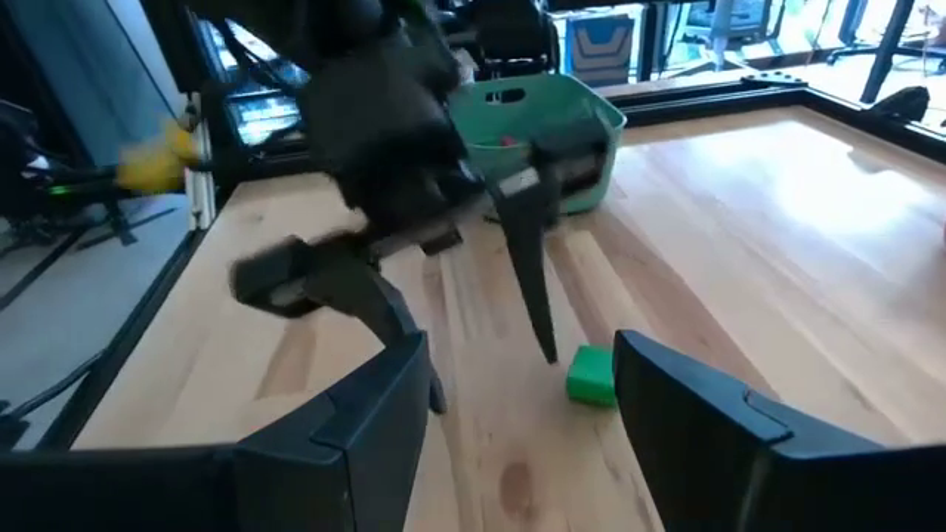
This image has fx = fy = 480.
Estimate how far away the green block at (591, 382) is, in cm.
28.5
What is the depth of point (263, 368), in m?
0.317
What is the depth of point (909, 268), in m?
0.347
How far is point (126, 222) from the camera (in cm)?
237.7
